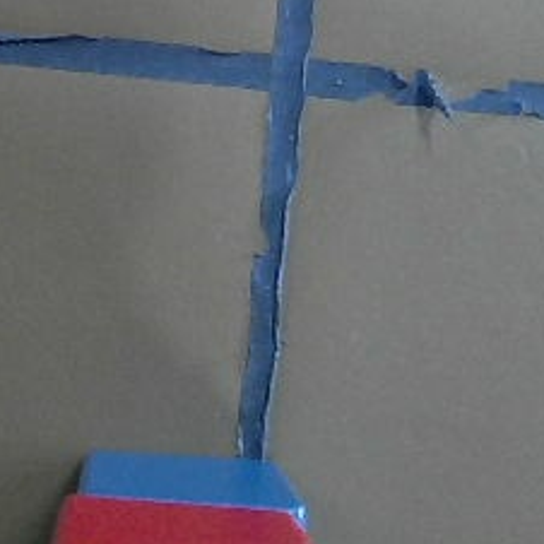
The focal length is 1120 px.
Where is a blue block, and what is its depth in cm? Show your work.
Pixel: (116, 472)
Endpoints: (84, 465), (296, 494)
Span in pixels = sqrt((296 - 84)^2 + (494 - 465)^2) = 214 px
Physical span ≈ 5.1 cm
Distance = focal length * physical span / span in pixels = 1120 * 5.1 / 214 = 26.7 cm
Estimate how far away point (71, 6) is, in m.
0.29
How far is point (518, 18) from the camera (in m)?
0.30
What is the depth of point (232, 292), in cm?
29.0
